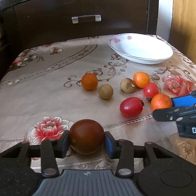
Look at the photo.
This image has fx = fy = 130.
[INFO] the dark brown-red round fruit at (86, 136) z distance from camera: 12.3 centimeters
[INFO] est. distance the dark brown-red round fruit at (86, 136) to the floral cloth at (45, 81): 18.4 centimeters
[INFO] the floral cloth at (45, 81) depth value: 25.7 centimeters
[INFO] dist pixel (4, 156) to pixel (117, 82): 22.7 centimeters
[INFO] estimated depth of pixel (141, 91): 23.3 centimeters
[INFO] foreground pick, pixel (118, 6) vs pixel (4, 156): pixel (4, 156)
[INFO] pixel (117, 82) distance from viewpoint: 25.1 centimeters
